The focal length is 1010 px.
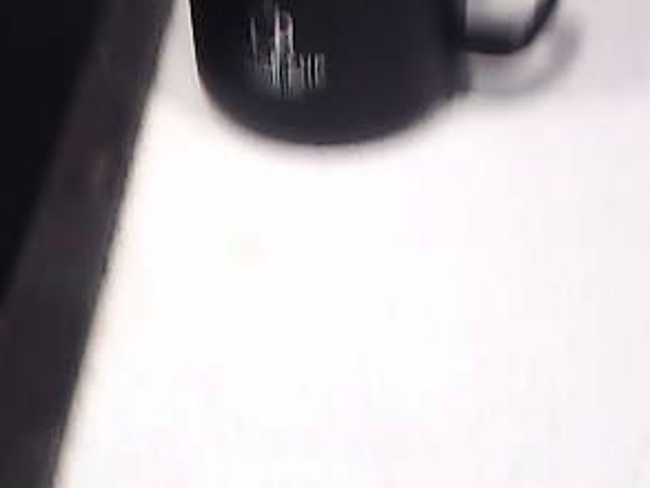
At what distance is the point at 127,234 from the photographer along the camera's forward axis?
0.280 m

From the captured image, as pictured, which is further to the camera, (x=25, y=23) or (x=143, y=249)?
(x=25, y=23)

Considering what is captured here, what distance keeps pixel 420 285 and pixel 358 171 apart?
0.159 feet

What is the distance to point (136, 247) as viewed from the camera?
277mm

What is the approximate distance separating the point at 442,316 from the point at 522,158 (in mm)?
68

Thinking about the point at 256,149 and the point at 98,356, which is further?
the point at 256,149

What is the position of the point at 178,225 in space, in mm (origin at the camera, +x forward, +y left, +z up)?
(283, 41, 5)

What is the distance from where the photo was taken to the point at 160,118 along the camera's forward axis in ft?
1.052

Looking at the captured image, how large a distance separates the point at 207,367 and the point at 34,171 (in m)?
0.242

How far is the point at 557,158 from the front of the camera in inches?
11.86

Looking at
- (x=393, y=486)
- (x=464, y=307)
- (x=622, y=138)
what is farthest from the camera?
(x=622, y=138)

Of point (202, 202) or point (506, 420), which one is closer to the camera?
point (506, 420)

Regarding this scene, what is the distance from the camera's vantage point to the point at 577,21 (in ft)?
1.167

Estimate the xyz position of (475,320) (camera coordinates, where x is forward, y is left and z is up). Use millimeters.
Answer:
(256, -37, -19)

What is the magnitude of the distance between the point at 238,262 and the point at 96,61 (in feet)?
0.360

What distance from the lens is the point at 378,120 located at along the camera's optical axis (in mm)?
301

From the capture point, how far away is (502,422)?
23.4 cm

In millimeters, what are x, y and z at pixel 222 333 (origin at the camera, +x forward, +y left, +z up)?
(253, 26, -23)

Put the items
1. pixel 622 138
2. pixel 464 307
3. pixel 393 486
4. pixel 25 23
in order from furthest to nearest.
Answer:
pixel 25 23 → pixel 622 138 → pixel 464 307 → pixel 393 486

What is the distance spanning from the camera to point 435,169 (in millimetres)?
299

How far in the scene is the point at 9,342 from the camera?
0.245m

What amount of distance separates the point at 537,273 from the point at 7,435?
0.453 feet

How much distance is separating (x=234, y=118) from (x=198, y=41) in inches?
1.06
